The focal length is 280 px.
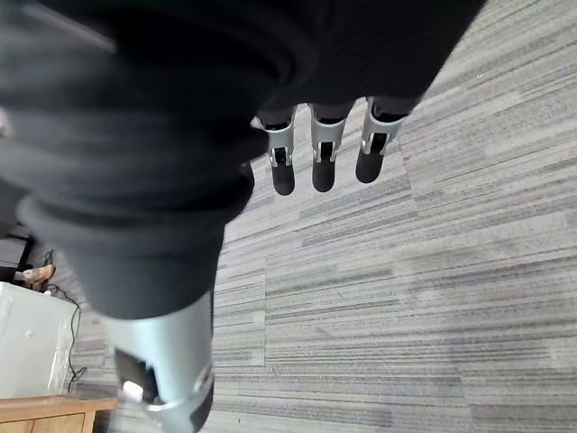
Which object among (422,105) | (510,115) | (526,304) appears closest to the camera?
(526,304)

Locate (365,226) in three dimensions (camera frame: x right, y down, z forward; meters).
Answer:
(0.202, -0.008, 0.634)

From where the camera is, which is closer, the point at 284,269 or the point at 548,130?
the point at 548,130

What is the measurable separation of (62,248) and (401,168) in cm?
67.6

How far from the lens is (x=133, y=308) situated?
0.206 ft

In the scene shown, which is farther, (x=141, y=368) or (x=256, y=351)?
(x=256, y=351)

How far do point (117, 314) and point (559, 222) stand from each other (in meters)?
0.618

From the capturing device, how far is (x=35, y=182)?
0.157 ft

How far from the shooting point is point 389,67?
7.6 centimetres

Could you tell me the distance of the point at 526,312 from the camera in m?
0.438

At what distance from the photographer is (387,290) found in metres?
0.563

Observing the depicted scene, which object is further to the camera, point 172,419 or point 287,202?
point 287,202

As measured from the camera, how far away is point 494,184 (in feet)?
1.688

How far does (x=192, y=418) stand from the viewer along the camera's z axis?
85mm

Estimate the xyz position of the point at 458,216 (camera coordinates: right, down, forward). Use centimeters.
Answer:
(34.1, -2.6, 53.2)

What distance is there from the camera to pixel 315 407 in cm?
57.3

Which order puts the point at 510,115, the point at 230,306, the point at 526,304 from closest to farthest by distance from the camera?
1. the point at 526,304
2. the point at 510,115
3. the point at 230,306

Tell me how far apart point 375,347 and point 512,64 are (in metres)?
0.622

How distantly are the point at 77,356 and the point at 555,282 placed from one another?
4.566 feet

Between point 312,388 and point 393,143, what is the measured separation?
22.42 inches

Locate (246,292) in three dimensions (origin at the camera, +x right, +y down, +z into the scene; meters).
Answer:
(-0.078, 0.172, 0.782)

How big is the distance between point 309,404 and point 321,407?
2.7cm

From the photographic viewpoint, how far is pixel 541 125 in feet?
1.639
